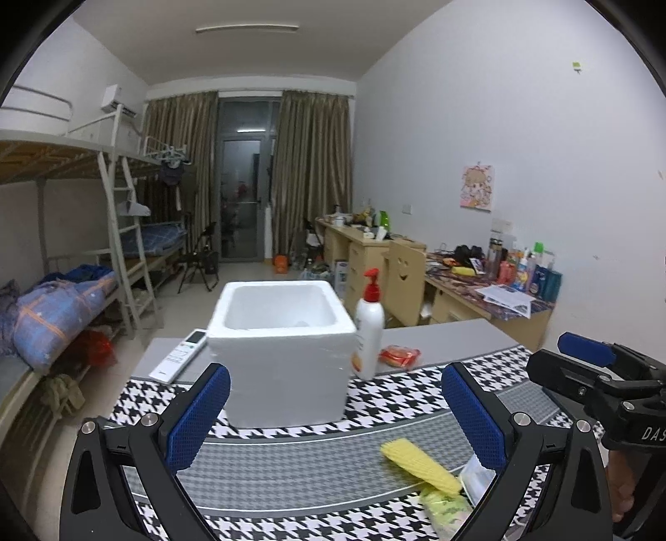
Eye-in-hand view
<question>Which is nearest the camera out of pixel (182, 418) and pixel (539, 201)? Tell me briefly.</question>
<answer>Out of pixel (182, 418) and pixel (539, 201), closest to the camera is pixel (182, 418).</answer>
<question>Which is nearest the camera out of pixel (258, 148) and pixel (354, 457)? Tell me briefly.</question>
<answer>Out of pixel (258, 148) and pixel (354, 457), closest to the camera is pixel (354, 457).</answer>
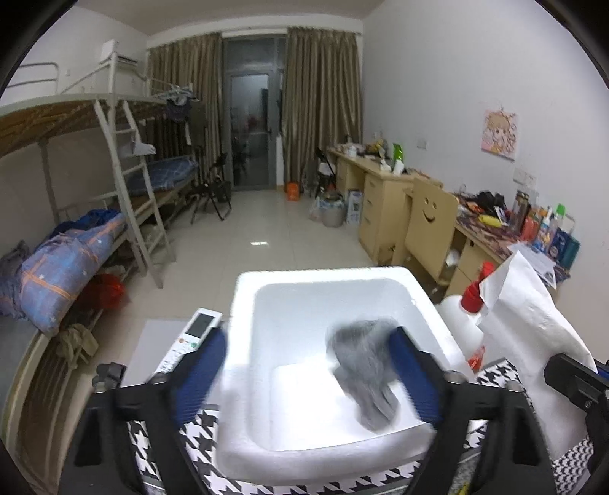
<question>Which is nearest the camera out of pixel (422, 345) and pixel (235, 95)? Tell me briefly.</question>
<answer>Out of pixel (422, 345) and pixel (235, 95), closest to the camera is pixel (422, 345).</answer>
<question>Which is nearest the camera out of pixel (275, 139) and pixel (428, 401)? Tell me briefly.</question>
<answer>Out of pixel (275, 139) and pixel (428, 401), closest to the camera is pixel (428, 401).</answer>
